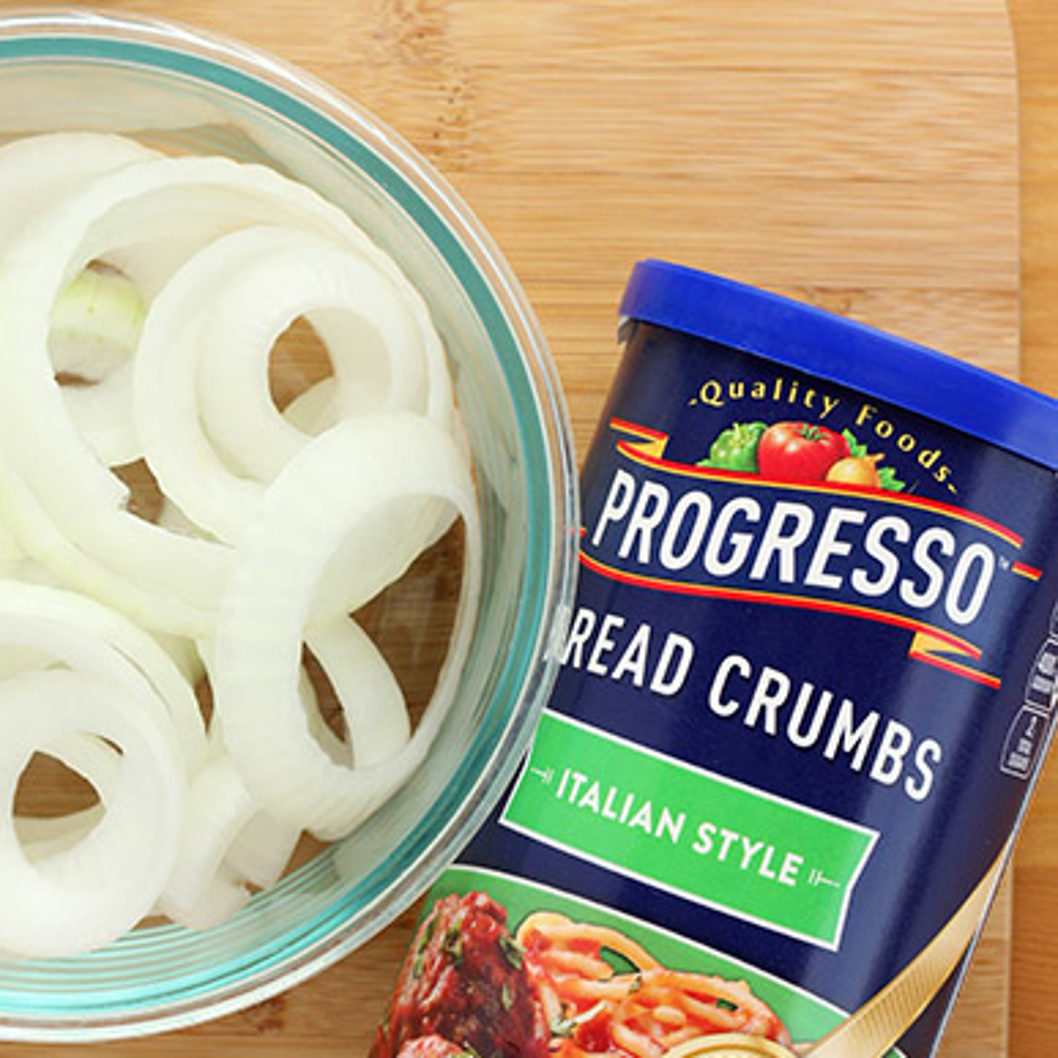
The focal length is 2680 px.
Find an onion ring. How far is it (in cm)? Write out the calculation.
Pixel: (288, 608)
Opposite edges: (277, 816), (381, 416)
Span in pixels = √((381 - 277)² + (816 - 416)²) = 413 px
Physical span ≈ 7.4 cm
Depth = focal length · physical span / span in pixels = 2680 · 7.4 / 413 = 48.0 cm
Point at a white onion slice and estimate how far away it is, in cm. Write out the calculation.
Pixel: (42, 405)
Opposite edges: (102, 586), (162, 159)
Span in pixels = √((162 - 102)² + (586 - 159)²) = 431 px
Physical span ≈ 7.9 cm
Depth = focal length · physical span / span in pixels = 2680 · 7.9 / 431 = 49.1 cm
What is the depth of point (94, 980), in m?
0.522
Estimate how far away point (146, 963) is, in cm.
52.5
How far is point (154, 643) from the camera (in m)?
0.500
